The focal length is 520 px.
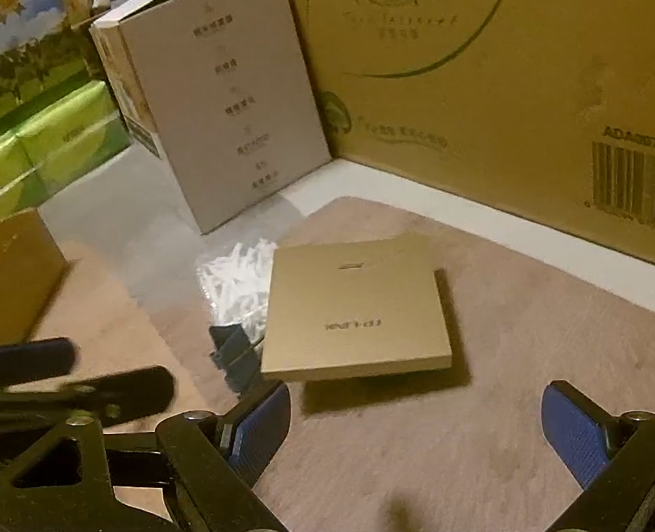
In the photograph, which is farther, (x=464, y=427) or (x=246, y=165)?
(x=246, y=165)

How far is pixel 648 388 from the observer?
20.3cm

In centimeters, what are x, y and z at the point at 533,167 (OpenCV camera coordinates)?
(11.9, -5.8, 29.0)

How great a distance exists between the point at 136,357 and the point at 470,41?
0.278 metres

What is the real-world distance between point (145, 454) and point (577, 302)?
235 millimetres

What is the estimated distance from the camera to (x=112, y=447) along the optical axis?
0.291ft

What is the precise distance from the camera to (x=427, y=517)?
19.7 cm

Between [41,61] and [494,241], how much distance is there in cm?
60.4

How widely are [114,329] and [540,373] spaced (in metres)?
0.281

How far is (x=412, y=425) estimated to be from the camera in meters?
0.234

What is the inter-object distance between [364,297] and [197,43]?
0.740ft

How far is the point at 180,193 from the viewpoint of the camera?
0.404m

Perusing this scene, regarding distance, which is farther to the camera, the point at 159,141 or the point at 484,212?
the point at 159,141

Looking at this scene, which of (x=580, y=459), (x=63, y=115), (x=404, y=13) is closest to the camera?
(x=580, y=459)

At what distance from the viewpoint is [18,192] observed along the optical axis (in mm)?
575

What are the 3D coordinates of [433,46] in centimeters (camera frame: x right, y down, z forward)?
(6.0, -13.1, 29.5)

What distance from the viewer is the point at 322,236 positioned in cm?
37.0

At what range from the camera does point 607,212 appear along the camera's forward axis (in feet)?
0.870

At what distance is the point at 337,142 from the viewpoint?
1.476ft

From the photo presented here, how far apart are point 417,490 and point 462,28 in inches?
9.39

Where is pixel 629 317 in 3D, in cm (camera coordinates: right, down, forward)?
(15.1, 2.7, 23.7)

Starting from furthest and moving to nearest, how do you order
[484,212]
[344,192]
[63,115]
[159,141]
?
[63,115] > [344,192] > [159,141] > [484,212]
